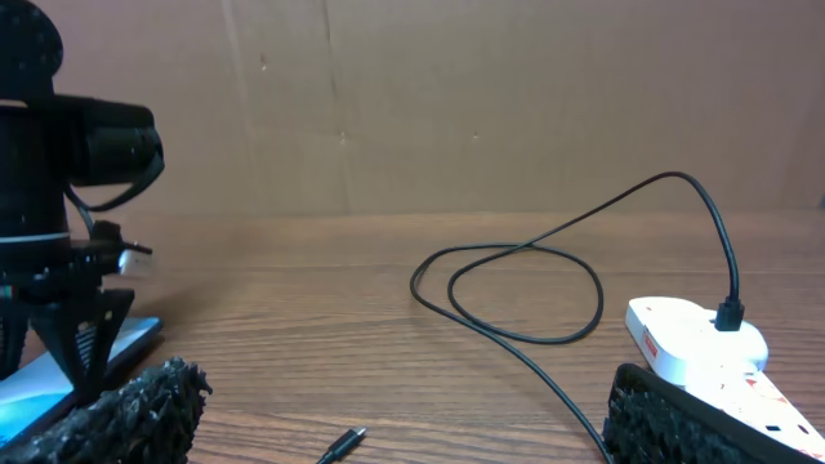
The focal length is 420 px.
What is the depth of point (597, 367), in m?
0.332
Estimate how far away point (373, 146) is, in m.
0.607
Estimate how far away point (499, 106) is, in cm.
56.3
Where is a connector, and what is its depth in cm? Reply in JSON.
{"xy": [731, 308], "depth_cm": 27.7}
